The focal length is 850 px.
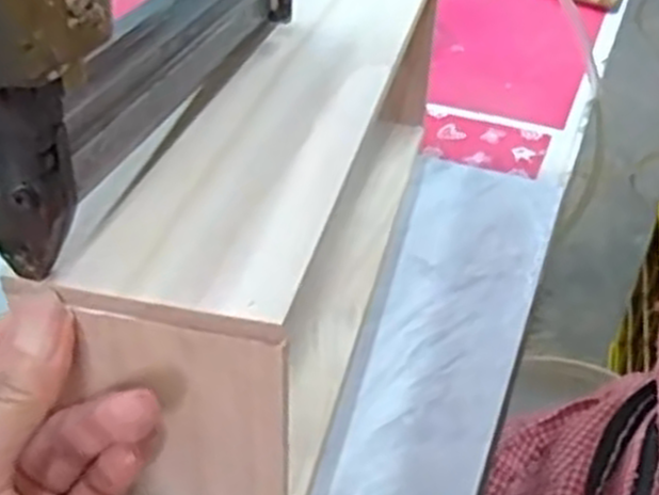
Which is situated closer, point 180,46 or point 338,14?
point 180,46

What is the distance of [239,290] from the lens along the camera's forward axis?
256 millimetres

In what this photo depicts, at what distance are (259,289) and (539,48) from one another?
55.1 cm

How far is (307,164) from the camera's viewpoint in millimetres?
313

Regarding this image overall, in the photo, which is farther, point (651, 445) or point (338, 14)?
point (338, 14)

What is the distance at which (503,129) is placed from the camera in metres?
0.599

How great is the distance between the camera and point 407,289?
17.69 inches

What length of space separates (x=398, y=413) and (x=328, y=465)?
0.044 meters

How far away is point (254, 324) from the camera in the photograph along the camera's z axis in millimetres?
248

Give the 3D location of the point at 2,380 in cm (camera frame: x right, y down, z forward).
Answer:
(-9.4, 3.8, 25.1)

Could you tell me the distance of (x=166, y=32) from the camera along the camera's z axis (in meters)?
0.300

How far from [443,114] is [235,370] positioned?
39.6cm

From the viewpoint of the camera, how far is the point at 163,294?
0.253 m

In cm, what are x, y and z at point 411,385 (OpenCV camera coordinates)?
(3.8, 6.4, 39.6)

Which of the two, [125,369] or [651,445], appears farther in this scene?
[651,445]

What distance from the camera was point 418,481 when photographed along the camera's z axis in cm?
35.4

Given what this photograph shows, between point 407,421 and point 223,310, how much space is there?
6.19 inches

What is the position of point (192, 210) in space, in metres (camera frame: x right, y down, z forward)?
(-0.046, -0.012, 0.288)

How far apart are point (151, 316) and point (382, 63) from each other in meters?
0.180

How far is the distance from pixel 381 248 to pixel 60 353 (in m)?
0.243

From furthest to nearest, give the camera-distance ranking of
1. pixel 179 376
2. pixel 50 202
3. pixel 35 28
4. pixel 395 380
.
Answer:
pixel 395 380 → pixel 179 376 → pixel 50 202 → pixel 35 28

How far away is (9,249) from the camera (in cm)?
25.0

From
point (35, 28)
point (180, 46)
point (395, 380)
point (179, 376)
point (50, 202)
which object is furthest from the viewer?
point (395, 380)
